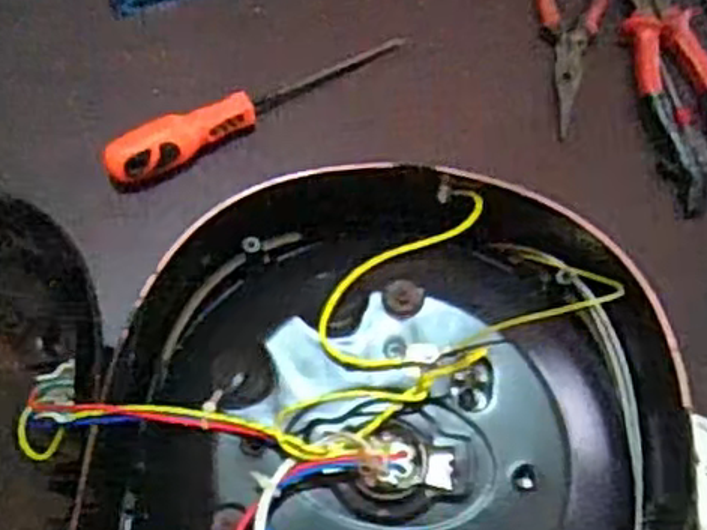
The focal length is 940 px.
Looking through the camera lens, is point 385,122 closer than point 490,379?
No

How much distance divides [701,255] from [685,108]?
0.329 ft

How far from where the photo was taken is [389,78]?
0.68m

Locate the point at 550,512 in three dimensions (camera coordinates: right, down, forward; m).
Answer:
(0.077, 0.099, 0.380)

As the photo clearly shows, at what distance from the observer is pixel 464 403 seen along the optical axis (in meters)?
0.40

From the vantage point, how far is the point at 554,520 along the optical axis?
0.38 m

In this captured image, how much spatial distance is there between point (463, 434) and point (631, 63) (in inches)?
15.51

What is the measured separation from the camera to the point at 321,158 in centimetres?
65.1

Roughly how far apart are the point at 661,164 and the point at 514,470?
33.7 cm

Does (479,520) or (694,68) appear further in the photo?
(694,68)

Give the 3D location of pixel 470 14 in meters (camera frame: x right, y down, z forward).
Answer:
(0.084, -0.182, 0.697)

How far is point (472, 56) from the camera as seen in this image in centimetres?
67.9

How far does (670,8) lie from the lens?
2.223 ft

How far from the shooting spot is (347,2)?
0.70 m

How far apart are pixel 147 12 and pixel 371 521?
1.469 feet

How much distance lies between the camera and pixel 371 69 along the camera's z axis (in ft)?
2.23

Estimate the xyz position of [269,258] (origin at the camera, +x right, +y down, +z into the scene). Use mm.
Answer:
(-49, -3, 534)

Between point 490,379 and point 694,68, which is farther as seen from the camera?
point 694,68

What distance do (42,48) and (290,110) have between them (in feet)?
0.63

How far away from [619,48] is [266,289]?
32.7cm

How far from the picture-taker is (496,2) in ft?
2.29
